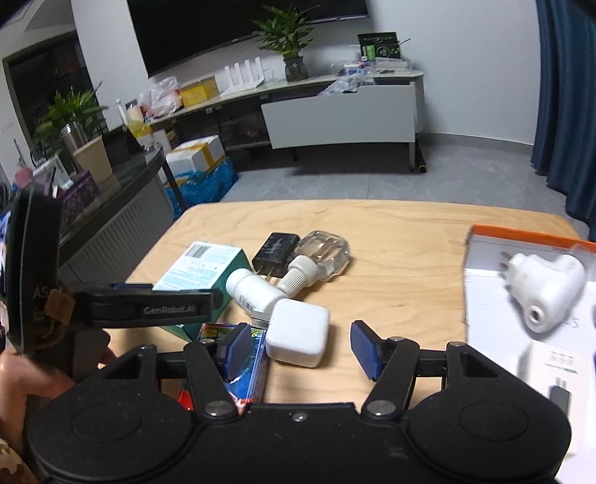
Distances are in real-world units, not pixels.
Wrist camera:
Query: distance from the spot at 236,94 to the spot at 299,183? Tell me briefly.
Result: 59.1 centimetres
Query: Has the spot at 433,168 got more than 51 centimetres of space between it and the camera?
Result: Yep
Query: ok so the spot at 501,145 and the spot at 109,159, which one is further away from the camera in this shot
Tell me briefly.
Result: The spot at 501,145 is more distant.
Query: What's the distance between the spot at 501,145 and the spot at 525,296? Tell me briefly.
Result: Best guess: 165.9 centimetres.
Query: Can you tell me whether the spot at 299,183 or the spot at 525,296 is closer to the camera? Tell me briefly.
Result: Going with the spot at 525,296.
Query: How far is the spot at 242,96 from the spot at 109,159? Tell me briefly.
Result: Around 76.7 centimetres.
